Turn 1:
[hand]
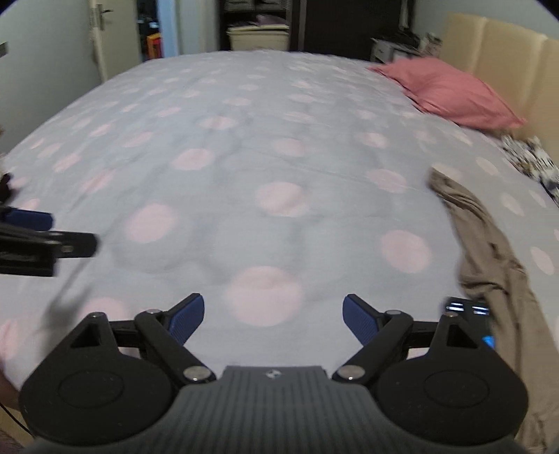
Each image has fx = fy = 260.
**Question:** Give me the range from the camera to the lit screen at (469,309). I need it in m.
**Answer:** 0.236m

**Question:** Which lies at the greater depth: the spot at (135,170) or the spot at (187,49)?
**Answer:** the spot at (187,49)

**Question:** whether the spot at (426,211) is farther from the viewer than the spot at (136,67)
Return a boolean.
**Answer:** false

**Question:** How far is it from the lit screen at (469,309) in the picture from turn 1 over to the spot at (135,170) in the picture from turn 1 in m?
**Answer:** 0.537m

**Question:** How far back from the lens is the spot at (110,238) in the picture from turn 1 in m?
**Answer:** 0.299m

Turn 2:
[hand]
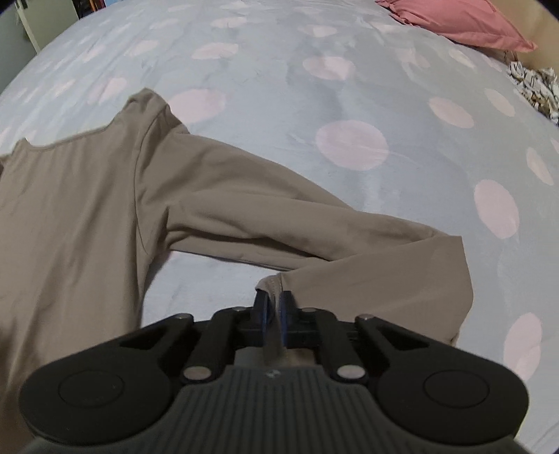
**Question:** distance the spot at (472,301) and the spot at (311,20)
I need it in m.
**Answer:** 0.505m

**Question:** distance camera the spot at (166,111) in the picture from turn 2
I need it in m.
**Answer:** 0.221m

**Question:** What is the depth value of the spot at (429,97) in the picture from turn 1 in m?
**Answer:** 0.682m

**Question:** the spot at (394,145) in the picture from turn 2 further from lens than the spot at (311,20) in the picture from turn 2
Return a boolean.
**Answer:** false

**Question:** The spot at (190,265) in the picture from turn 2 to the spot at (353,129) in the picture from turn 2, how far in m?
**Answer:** 0.186m

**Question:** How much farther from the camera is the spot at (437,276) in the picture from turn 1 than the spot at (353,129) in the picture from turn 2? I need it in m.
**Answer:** 0.053m

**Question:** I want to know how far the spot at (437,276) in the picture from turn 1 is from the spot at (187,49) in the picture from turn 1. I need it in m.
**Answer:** 3.500m

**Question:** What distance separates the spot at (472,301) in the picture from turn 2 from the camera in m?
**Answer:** 0.157m

